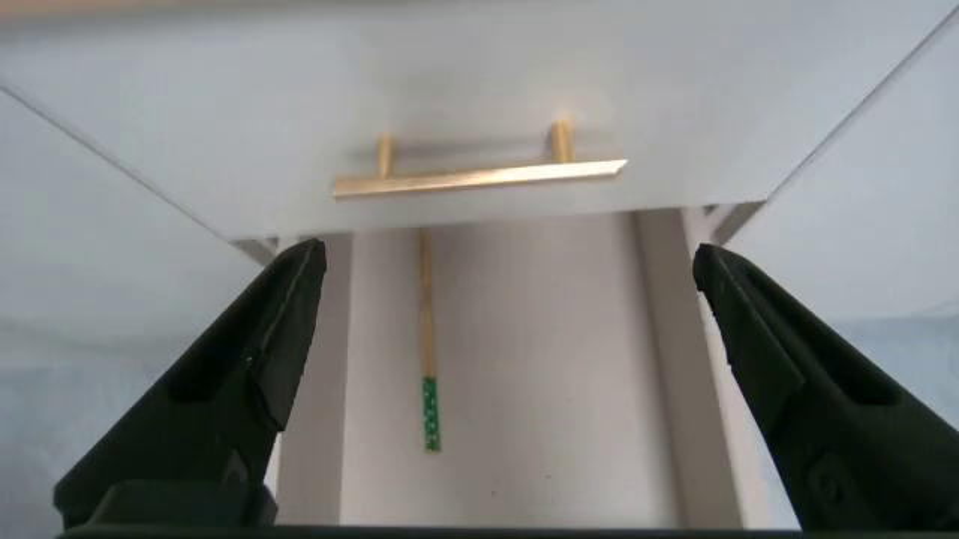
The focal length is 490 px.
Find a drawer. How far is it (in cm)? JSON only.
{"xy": [237, 99], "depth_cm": 21.2}
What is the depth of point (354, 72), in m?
0.20
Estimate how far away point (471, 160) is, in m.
0.28
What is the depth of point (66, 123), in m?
0.22
